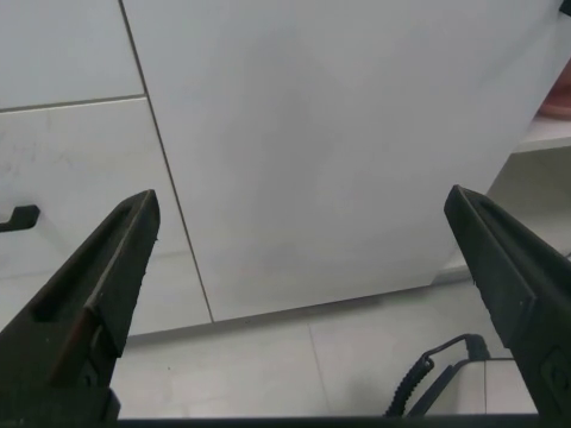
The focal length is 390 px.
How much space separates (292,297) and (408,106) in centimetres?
36.1

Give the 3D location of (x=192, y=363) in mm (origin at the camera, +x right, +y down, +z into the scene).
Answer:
(-170, 271, 697)

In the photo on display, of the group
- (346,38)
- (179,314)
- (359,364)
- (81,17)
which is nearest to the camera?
(81,17)

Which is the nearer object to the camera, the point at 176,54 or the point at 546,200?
the point at 176,54

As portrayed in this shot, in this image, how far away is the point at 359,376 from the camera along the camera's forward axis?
69.5cm

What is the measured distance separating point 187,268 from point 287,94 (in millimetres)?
271

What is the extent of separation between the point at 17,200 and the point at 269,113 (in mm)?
247

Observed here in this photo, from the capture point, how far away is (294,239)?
1.631 feet

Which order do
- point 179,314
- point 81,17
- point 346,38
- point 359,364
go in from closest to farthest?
point 81,17, point 346,38, point 179,314, point 359,364

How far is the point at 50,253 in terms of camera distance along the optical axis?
42.0 cm

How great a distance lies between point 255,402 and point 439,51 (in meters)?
0.59

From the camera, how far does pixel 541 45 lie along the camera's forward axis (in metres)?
0.35

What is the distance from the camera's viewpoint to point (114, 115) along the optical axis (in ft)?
1.01

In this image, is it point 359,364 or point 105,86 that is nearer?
point 105,86

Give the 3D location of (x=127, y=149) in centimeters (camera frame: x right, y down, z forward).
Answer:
(-13.7, -5.6, 33.5)

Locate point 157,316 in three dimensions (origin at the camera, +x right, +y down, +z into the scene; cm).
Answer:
(-19.4, 15.6, 58.0)

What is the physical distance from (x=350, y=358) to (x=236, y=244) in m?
0.38

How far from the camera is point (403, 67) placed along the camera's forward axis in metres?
0.33

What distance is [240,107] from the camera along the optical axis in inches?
12.92

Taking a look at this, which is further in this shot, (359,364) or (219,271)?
(359,364)

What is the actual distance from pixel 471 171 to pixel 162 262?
390 millimetres

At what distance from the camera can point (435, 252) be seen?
0.62 m

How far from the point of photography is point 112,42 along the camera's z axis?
0.27 meters
